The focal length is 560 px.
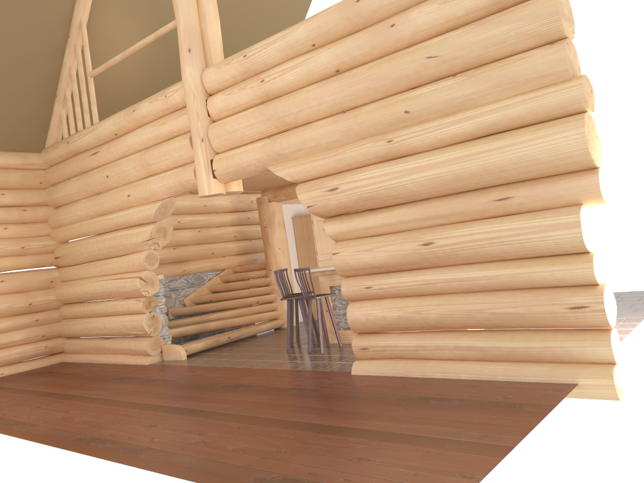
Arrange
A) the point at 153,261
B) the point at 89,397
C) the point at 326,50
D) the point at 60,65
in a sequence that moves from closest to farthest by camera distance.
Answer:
the point at 326,50 → the point at 89,397 → the point at 153,261 → the point at 60,65

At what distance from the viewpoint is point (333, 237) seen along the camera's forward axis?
23.1 ft

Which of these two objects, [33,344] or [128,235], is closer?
[128,235]

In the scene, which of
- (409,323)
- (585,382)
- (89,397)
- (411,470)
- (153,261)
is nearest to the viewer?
(411,470)

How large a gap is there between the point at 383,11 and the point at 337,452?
4.77 m

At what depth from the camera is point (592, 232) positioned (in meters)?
5.31

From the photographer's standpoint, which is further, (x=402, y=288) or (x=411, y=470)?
(x=402, y=288)

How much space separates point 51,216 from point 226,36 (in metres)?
5.77

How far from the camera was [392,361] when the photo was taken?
6.51 metres

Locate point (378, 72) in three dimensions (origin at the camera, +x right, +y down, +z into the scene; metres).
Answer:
(0.64, -1.91, 6.31)

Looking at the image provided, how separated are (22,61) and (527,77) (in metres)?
9.35

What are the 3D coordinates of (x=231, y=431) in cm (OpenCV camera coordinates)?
(-84, 175, 516)

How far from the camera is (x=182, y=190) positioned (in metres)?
8.88

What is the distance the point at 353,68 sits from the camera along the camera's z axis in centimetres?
679

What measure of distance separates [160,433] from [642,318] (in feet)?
21.3

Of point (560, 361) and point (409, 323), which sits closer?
point (560, 361)

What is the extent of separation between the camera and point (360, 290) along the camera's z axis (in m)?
6.71

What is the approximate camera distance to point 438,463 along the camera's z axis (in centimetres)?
377

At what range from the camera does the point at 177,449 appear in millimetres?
4848

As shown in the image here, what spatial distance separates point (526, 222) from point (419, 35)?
2379 mm

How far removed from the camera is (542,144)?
5203 millimetres

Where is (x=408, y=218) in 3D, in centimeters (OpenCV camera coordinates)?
(98, -26, 631)

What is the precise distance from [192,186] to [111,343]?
382 centimetres
